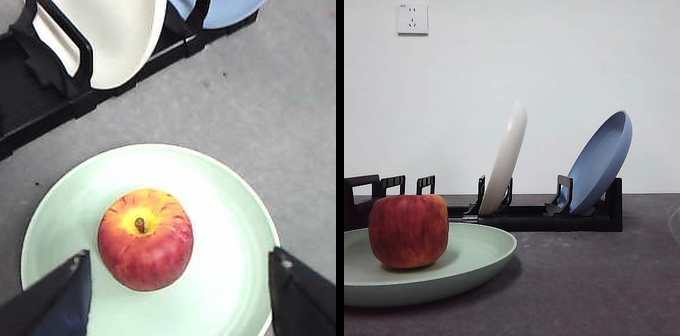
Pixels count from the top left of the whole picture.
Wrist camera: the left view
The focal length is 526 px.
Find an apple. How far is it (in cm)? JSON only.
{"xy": [145, 238], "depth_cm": 36.4}
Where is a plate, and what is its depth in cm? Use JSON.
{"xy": [219, 311], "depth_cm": 40.7}
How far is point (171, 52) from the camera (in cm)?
52.4
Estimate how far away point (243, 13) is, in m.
0.505
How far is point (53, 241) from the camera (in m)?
0.424
